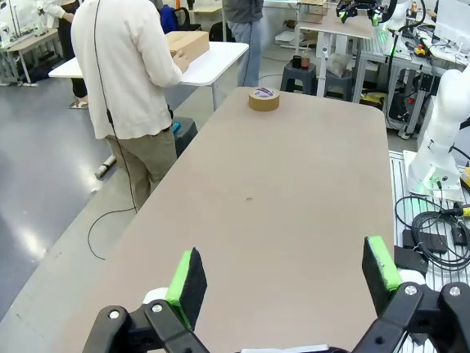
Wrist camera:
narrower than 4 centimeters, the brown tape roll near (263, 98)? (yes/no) No.
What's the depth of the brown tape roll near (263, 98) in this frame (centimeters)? 100.3 centimeters.
